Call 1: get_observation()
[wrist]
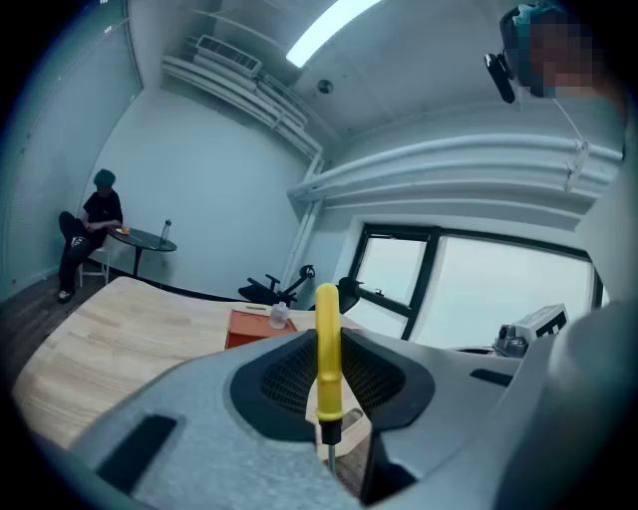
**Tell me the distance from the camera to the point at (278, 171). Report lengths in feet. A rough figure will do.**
~7 feet

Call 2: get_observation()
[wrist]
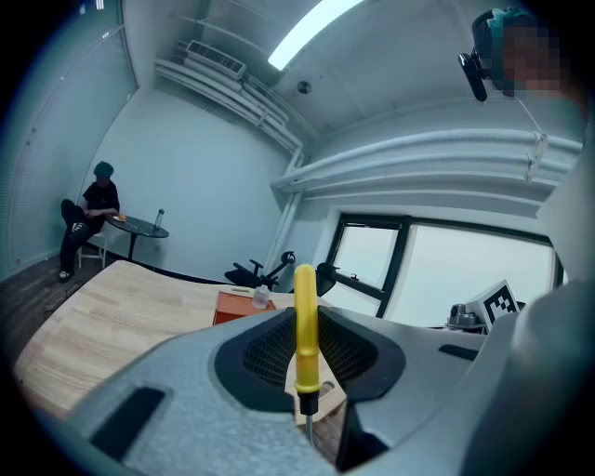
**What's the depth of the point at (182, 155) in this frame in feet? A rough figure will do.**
~5 feet

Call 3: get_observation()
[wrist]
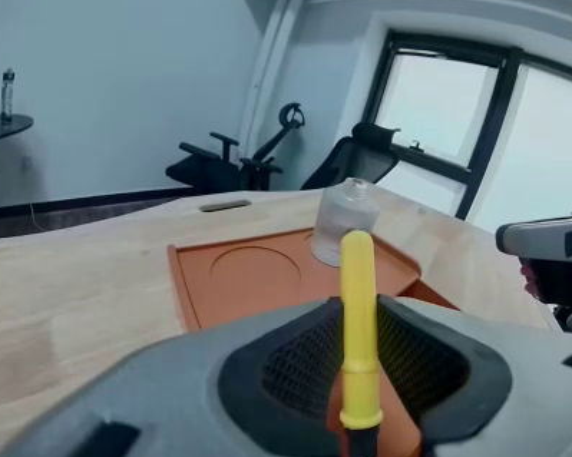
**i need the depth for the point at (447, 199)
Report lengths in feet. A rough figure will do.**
~4 feet

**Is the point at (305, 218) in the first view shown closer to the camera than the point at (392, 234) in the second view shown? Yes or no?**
no

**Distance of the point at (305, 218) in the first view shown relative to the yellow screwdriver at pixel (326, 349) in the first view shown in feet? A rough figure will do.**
~8 feet

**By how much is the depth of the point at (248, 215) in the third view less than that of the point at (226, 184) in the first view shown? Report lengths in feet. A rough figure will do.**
4 feet

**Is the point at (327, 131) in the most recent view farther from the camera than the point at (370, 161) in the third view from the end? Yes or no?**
yes

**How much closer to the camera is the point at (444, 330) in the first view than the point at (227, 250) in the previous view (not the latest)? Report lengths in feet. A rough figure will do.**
4 feet

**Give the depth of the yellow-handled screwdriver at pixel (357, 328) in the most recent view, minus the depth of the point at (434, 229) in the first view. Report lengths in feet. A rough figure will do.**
-4 feet

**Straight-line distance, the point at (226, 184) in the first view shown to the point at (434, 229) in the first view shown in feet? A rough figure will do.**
~9 feet

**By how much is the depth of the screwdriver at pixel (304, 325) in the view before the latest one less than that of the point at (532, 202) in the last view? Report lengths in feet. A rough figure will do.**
2 feet

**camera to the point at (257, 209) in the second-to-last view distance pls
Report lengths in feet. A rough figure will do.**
~8 feet

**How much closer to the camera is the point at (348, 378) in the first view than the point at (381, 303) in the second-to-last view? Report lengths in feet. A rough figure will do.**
4 feet

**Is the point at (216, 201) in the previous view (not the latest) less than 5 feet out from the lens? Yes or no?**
no

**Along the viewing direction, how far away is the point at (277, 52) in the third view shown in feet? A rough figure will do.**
~4 feet

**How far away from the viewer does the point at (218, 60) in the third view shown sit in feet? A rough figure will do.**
~5 feet

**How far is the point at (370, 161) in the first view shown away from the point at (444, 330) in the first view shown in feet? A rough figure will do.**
~5 feet

